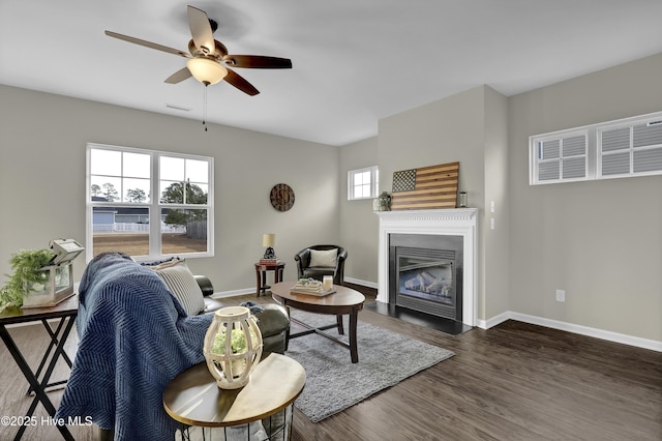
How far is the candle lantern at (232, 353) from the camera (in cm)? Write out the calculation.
Opposite edges: (232, 306), (232, 390)
Physical size: about 32.5 cm
Size in the image = 390 - 306 = 84 px
Focal length: about 320 px
Depth = focal length * physical size / size in the image = 320 * 32.5 / 84 = 123.8 cm
